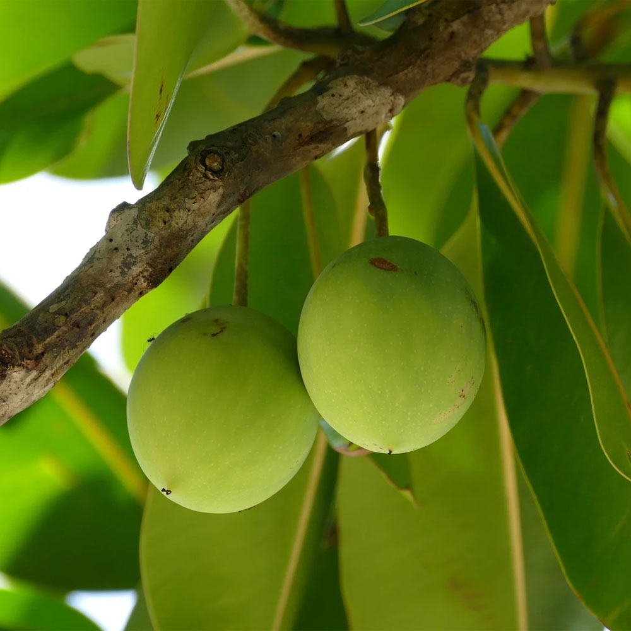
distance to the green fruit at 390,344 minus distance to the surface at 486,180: -6.6 cm
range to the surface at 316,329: 35.7 cm
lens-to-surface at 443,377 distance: 35.4 cm
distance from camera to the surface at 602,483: 40.1 cm
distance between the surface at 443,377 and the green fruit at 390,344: 2.2 cm
